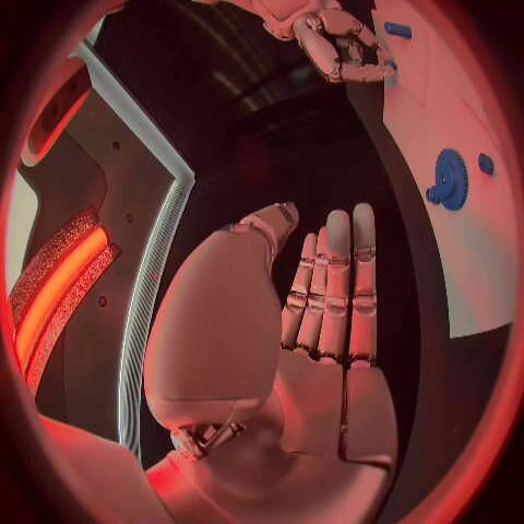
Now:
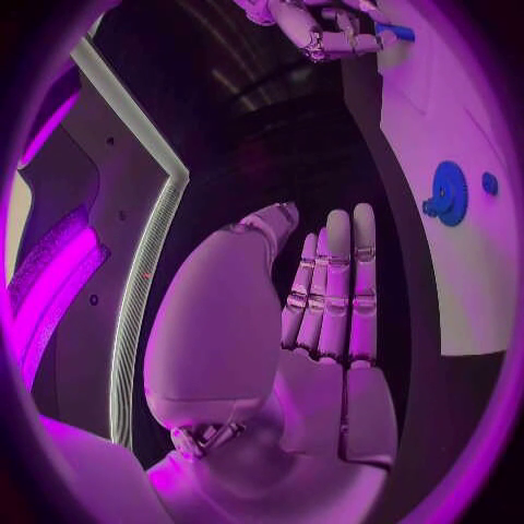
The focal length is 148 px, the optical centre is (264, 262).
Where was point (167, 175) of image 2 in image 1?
[173, 177]
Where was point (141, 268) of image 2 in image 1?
[148, 269]
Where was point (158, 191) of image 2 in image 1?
[165, 193]
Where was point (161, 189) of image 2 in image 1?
[167, 191]
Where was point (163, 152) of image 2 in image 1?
[168, 155]
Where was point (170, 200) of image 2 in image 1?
[177, 201]
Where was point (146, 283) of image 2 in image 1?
[154, 284]
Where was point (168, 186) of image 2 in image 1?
[174, 187]
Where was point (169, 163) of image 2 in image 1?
[175, 165]
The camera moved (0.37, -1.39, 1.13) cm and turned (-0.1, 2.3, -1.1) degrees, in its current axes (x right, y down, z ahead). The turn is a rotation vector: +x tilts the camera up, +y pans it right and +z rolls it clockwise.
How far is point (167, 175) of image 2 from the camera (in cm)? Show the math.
Match in image 1: (173, 177)
Lens distortion: too large to triangulate
Estimated depth ≈ 130.7 cm
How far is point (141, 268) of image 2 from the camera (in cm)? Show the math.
Match in image 1: (148, 269)
Lens distortion: too large to triangulate
Estimated depth ≈ 109.7 cm
